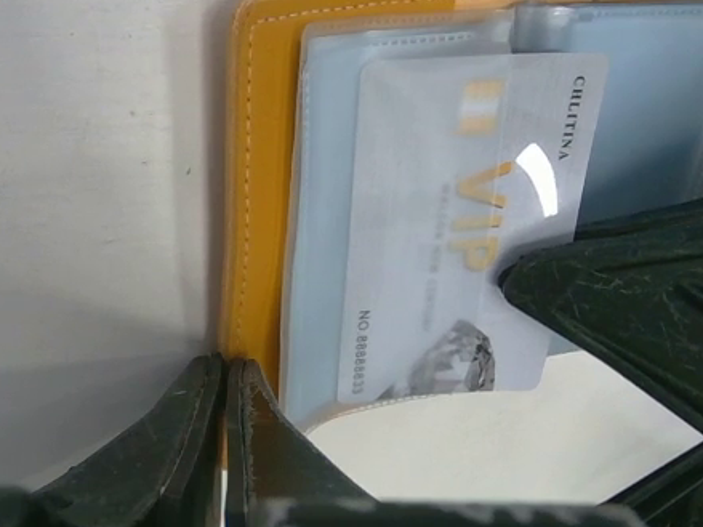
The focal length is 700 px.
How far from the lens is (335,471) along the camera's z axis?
0.281ft

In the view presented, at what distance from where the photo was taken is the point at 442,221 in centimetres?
15.9

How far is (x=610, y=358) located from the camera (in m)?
0.165

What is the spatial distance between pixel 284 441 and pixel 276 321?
5.9 centimetres

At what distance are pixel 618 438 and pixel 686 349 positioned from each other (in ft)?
0.621

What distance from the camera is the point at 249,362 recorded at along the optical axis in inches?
5.35

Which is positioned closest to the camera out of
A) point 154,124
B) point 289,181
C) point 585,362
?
point 154,124

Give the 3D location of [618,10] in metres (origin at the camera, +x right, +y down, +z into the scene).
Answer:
(0.058, -0.056, 0.165)

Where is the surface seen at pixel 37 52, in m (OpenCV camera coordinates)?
(-0.047, -0.032, 0.100)

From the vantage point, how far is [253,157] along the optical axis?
131 millimetres

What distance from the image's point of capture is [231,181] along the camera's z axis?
0.132m

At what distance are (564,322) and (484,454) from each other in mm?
103

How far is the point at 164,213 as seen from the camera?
12.6 cm

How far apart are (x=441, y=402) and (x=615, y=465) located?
0.550ft

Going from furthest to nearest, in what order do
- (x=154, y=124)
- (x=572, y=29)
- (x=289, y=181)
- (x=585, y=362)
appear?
1. (x=585, y=362)
2. (x=572, y=29)
3. (x=289, y=181)
4. (x=154, y=124)

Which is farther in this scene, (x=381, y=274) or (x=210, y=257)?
(x=381, y=274)

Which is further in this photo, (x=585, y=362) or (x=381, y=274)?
(x=585, y=362)

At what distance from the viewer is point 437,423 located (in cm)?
22.4

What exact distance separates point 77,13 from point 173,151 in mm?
29

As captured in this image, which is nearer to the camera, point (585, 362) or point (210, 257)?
point (210, 257)

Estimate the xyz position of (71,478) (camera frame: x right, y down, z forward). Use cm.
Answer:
(-3.4, 2.6, 7.8)

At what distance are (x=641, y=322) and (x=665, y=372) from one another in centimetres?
1.3

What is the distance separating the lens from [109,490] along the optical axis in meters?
0.073
